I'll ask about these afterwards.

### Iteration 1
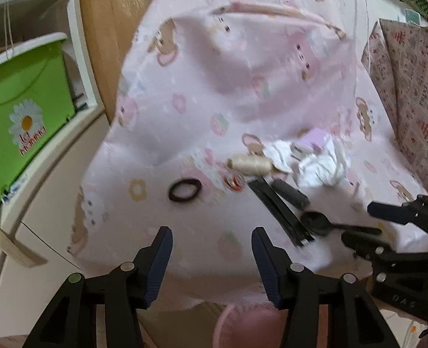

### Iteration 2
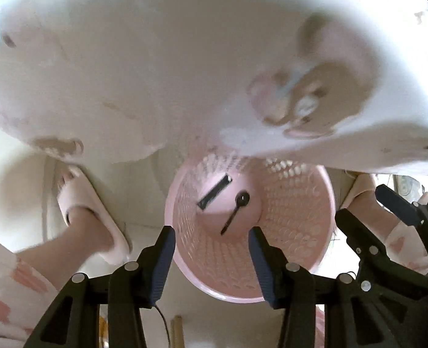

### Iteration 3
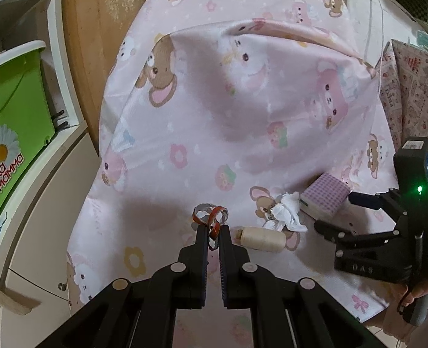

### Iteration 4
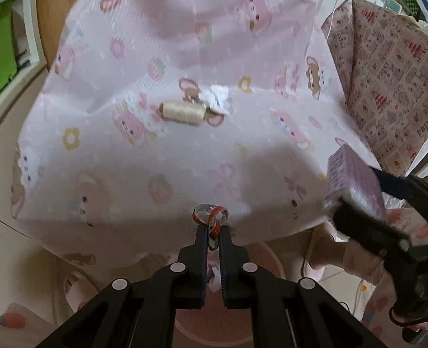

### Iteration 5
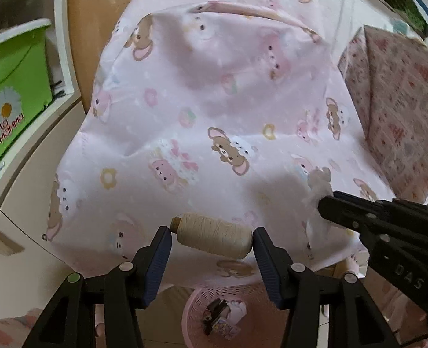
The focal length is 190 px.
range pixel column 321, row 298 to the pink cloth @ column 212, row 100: 27 centimetres.
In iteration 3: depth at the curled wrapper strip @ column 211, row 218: 13 centimetres.
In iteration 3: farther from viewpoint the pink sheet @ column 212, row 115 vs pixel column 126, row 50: Pixel column 126, row 50.
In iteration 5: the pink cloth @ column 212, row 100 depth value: 26 centimetres.
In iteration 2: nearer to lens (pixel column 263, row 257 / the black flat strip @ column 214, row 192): Pixel column 263, row 257.
